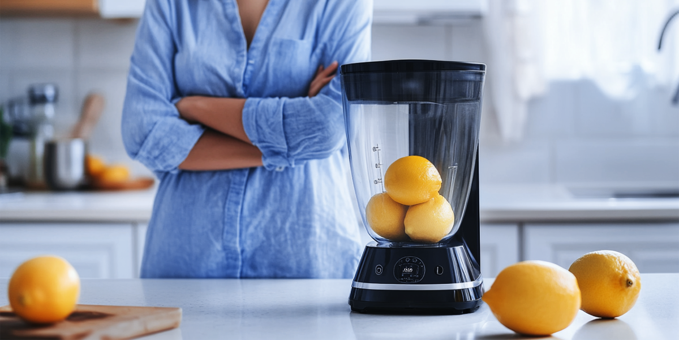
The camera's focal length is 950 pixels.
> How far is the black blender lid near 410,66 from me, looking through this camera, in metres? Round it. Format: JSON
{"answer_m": 1.15}
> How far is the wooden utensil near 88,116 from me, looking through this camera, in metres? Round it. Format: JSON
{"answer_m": 2.57}
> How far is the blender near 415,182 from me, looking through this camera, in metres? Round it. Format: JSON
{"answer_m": 1.14}
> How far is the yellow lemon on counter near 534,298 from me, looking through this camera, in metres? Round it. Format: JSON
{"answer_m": 1.04}
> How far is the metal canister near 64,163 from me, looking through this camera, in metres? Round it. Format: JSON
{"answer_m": 2.47}
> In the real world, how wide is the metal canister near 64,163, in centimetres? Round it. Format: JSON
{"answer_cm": 11}
